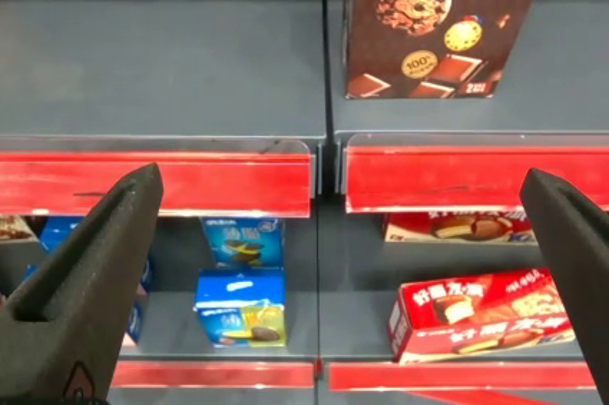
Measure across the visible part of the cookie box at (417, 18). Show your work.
Actual size ~ 9.2 cm
Endpoints: (346, 18), (523, 18)
Size in pixels = 523 - 346 = 177 px
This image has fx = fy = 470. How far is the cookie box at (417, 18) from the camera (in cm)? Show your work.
Distance from the camera = focal length * actual size / size in pixels = 470 * 9.2 / 177 = 24.4 cm
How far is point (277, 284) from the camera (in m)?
0.510
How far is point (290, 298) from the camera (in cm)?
62.8
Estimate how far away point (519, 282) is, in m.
0.527
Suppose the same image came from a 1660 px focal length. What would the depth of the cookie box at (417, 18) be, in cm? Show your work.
Distance from the camera = focal length * actual size / size in pixels = 1660 * 9.2 / 177 = 86.3 cm
